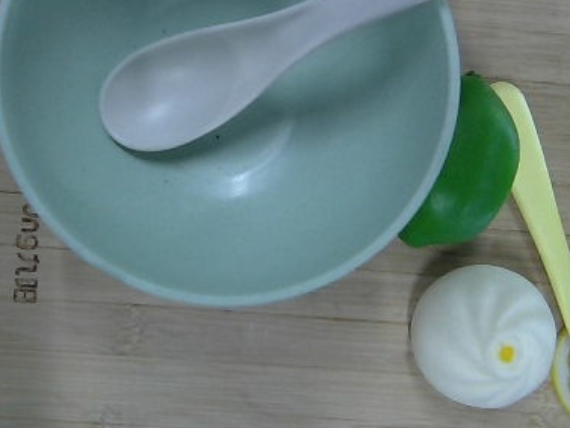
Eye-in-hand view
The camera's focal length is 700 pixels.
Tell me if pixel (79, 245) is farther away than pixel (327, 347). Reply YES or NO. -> NO
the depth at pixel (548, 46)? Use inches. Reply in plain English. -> The distance between the camera and pixel (548, 46) comes out to 12.5 inches.
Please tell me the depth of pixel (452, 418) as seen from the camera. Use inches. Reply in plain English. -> Pixel (452, 418) has a depth from the camera of 12.8 inches.
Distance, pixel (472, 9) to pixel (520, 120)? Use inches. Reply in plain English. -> In the real scene, pixel (472, 9) and pixel (520, 120) are separated by 2.1 inches, point to point.
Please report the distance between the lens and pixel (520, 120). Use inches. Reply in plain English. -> The depth at pixel (520, 120) is 12.3 inches.
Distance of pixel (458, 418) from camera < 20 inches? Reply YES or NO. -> YES
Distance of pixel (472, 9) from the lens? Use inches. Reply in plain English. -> By my estimate, pixel (472, 9) is 12.3 inches from the camera.
